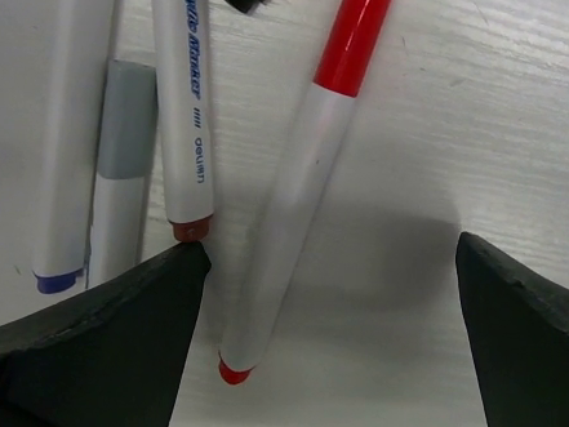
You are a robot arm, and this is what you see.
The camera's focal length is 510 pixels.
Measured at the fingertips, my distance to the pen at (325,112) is 4.1 cm.
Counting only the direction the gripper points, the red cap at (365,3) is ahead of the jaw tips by 3.4 cm.
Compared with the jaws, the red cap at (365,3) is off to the right.
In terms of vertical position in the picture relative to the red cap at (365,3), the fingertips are further down.
